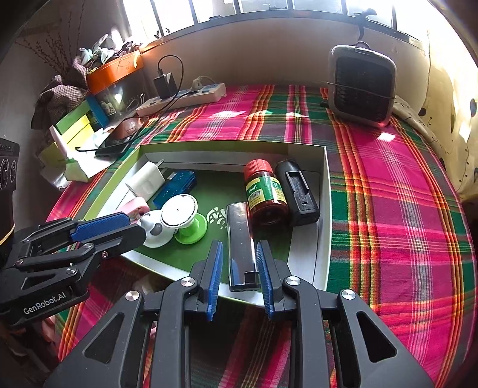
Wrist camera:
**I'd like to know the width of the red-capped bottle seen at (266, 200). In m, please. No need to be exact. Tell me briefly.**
About 0.03 m.

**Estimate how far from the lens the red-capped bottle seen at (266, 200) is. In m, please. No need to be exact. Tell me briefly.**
I'd estimate 0.14 m.

